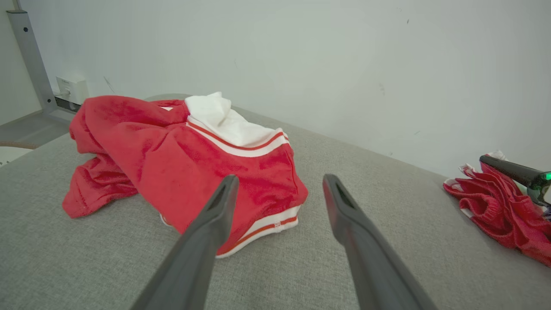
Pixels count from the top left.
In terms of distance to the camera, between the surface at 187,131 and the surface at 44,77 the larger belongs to the surface at 44,77.
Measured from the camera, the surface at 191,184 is 0.16 metres away.
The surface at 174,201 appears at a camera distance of 0.14 metres.
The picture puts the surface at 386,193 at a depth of 0.29 metres.
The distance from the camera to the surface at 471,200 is 0.29 metres.
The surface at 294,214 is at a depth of 0.18 metres.
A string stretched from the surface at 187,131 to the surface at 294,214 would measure 0.13 metres.
